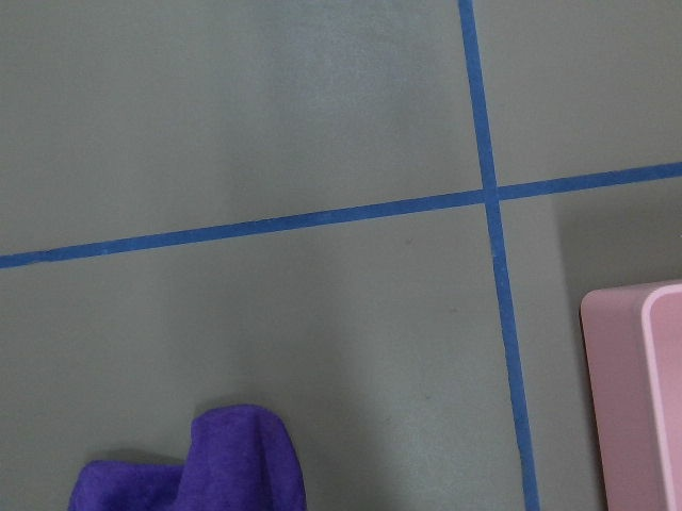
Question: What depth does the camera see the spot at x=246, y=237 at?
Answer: 14.3 in

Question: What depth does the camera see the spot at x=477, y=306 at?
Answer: 13.8 in

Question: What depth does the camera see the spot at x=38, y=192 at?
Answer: 14.7 in

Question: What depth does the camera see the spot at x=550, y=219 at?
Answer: 13.7 in

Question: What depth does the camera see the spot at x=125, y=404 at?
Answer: 14.5 in

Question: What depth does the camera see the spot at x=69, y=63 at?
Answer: 14.7 in

